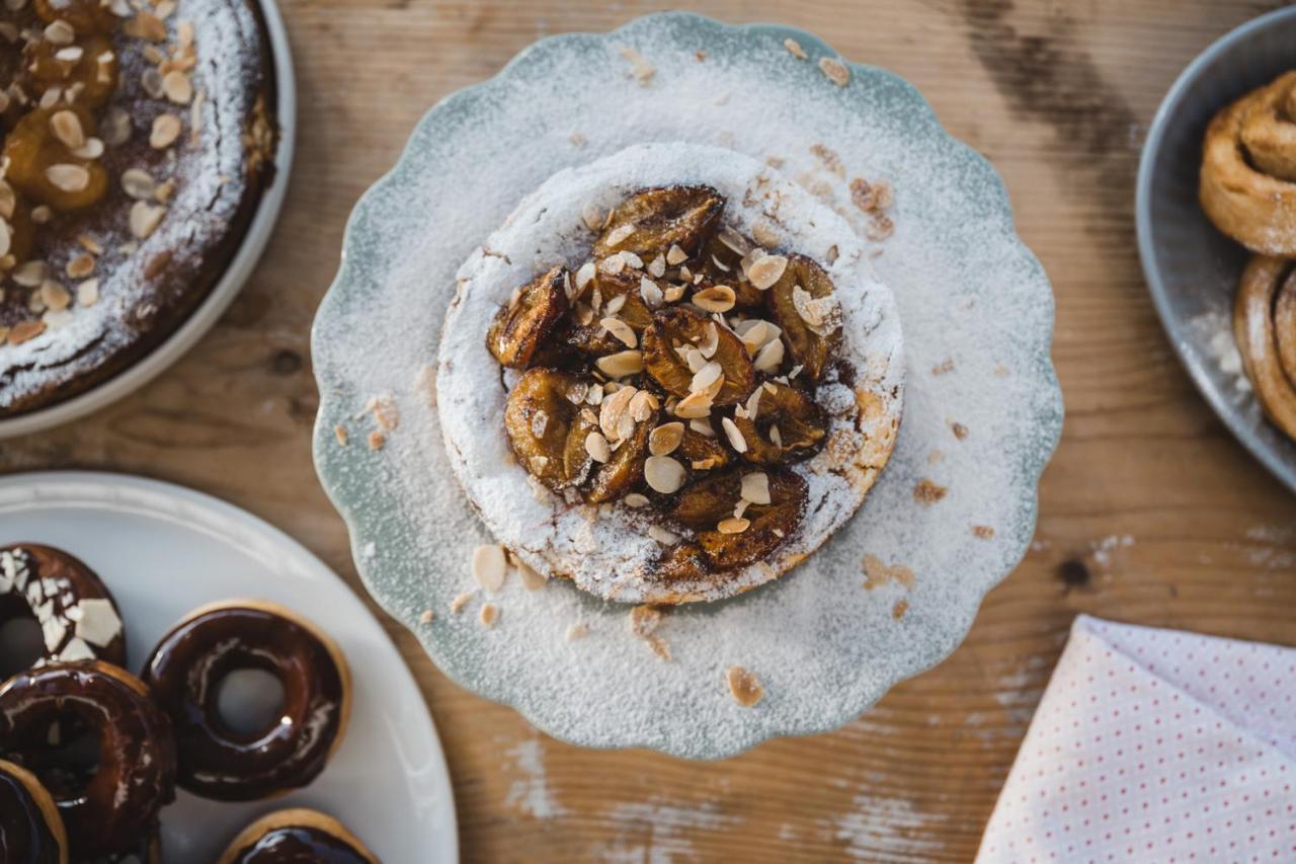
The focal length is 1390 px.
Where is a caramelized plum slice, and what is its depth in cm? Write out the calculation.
Position in the image: (720, 512)
Opposite edges: (662, 562), (805, 485)
Size in pixels = √((805 − 662)² + (562 − 485)²) = 162 px
Physical size ≈ 5.9 cm
Depth = focal length × physical size / size in pixels = 1390 × 5.9 / 162 = 50.6 cm
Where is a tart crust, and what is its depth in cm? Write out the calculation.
Position in the image: (624, 528)
Opposite edges: (453, 466), (880, 283)
Size in pixels = √((880 − 453)² + (466 − 283)²) = 465 px
Physical size ≈ 17.4 cm
Depth = focal length × physical size / size in pixels = 1390 × 17.4 / 465 = 52.0 cm
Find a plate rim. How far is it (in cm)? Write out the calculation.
Position in the image: (856, 68)
Opposite edges: (316, 312), (1058, 442)
Size in pixels = √((1058 − 316)² + (442 − 312)²) = 753 px
Physical size ≈ 30.0 cm
Depth = focal length × physical size / size in pixels = 1390 × 30.0 / 753 = 55.4 cm
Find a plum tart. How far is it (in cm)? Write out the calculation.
Position in the image: (670, 374)
Opposite edges: (461, 475), (876, 281)
Size in pixels = √((876 − 461)² + (475 − 281)²) = 458 px
Physical size ≈ 17.0 cm
Depth = focal length × physical size / size in pixels = 1390 × 17.0 / 458 = 51.6 cm
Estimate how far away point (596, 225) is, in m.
0.524
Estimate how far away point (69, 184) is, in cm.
59.4
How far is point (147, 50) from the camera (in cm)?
61.4
